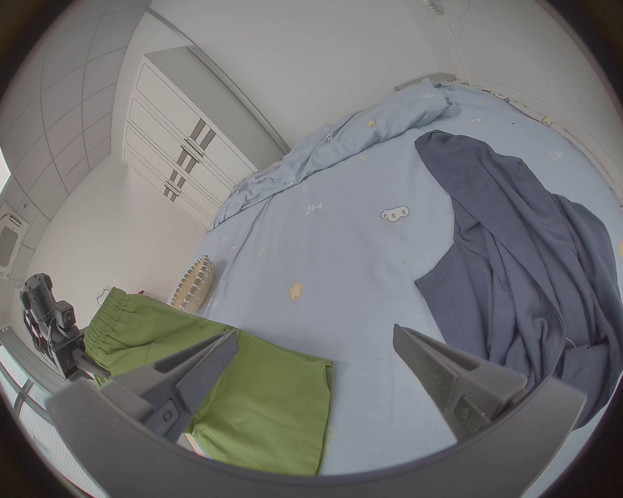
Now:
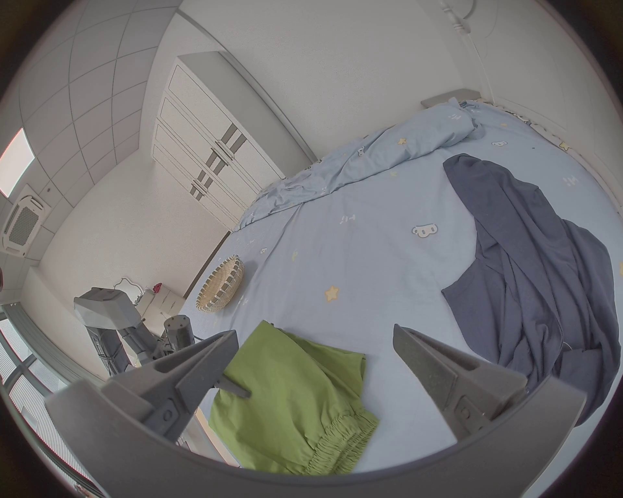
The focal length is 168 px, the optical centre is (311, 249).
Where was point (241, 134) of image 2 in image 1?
[210, 129]
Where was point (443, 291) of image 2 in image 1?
[417, 282]
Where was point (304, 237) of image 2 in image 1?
[271, 230]
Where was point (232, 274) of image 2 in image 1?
[199, 276]
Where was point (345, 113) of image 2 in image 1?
[317, 102]
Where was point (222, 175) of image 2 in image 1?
[194, 173]
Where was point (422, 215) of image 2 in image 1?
[392, 197]
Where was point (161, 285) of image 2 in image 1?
[143, 293]
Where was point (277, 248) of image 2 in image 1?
[246, 245]
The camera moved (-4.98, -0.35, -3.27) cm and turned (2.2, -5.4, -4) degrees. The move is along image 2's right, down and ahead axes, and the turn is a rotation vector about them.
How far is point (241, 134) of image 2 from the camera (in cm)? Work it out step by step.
Match in image 1: (210, 129)
Lens distortion: too large to triangulate
Depth by eye ≈ 116.0 cm
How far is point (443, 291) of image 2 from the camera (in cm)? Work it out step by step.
Match in image 1: (417, 282)
Lens distortion: too large to triangulate
Depth by eye ≈ 21.3 cm
